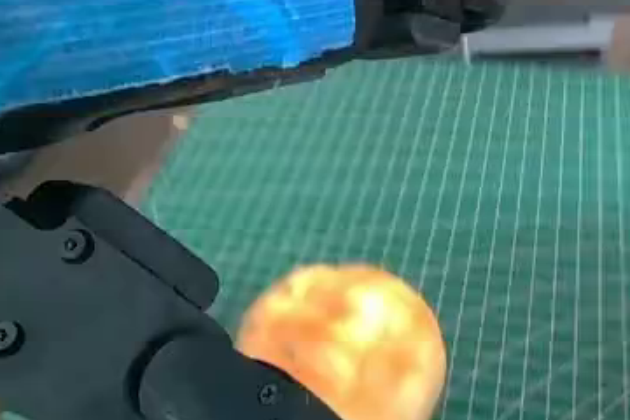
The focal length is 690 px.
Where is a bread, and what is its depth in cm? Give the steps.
Location: (352, 331)
Edges: (281, 281), (435, 410)
Size in the image = √((435 − 281)² + (410 − 281)²) = 201 px
Actual size ≈ 7.6 cm
Depth = focal length × actual size / size in the image = 690 × 7.6 / 201 = 26.1 cm
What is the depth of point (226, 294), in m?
0.314
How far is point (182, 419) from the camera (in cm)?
9.0
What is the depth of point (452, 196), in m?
0.346
